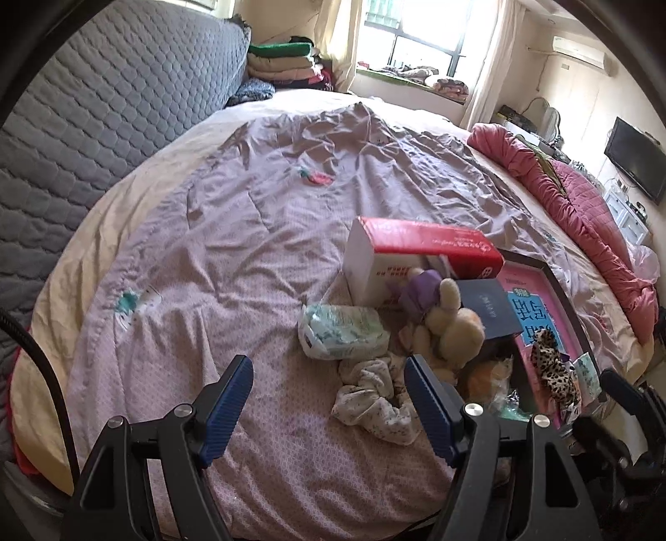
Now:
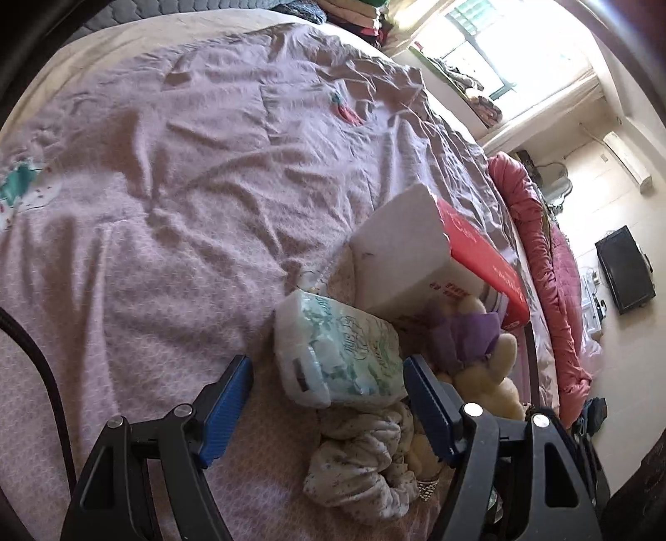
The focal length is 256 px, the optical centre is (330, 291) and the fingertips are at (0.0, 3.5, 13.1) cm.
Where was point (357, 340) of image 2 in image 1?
[343, 320]
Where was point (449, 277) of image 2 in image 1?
[385, 264]
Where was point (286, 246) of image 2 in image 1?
[297, 289]
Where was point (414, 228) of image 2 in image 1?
[359, 247]
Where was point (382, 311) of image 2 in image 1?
[368, 303]
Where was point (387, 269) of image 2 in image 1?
[357, 277]
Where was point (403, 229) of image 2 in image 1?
[356, 250]
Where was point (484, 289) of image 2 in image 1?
[422, 259]
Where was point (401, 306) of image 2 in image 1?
[377, 295]
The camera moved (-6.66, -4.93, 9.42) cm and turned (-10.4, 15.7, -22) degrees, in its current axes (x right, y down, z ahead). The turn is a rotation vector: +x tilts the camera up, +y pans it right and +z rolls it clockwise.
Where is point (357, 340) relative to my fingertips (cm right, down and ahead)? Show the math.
Match in image 1: (343, 320)
Lens distortion: small
Corrected for the turn = (343, 320) rotated by (10.4, -15.7, 22) degrees = (270, 264)
Parallax in x = 270 - 357 = -87 px
Pixels from centre = 270 - 330 = -60 px
Depth = (focal length * move right - pixels from centre * move ahead) / parallax = (256 * (-6.66) - (-60) * 9.42) / (-87) = (-1704.96 - (-565.2)) / (-87) = -1139.76 / (-87) = 13.1 cm
Right of the camera = (x - centre x) * depth / focal length = (357 - 330) * 13.1 / 256 = 1.4 cm
Down from the camera = (y - centre y) * depth / focal length = (340 - 291) * 13.1 / 256 = 2.5 cm
From the fingertips = (right, down, depth) - fingertips = (1.4, 2.5, 13.1) - (0.0, 3.5, 13.1) = (1.4, -1.0, 0.0) cm
Between the fingers? yes
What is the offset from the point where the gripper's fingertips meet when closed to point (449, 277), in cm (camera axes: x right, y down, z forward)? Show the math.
Match in image 1: (385, 264)
Lens distortion: small
Corrected for the turn = (385, 264) rotated by (10.4, -15.7, 22) degrees = (331, 227)
Parallax in x = 331 - 449 = -118 px
Pixels from centre = 331 - 330 = 1 px
Depth = (focal length * move right - pixels from centre * move ahead) / parallax = (256 * (-6.66) - 1 * 9.42) / (-118) = (-1704.96 - 9.42) / (-118) = -1714.38 / (-118) = 14.5 cm
Right of the camera: about 7.3 cm
Down from the camera: about -0.8 cm
From the fingertips = (right, down, depth) - fingertips = (7.3, -0.8, 14.5) - (0.0, 3.5, 13.1) = (7.3, -4.3, 1.4) cm
Between the fingers? no
